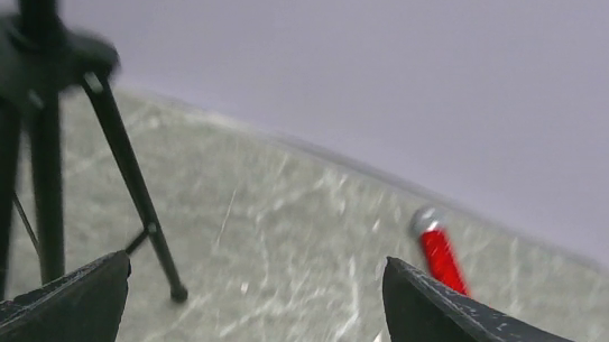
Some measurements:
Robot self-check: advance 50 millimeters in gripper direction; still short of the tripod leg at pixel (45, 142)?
yes
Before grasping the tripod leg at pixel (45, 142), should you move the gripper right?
no
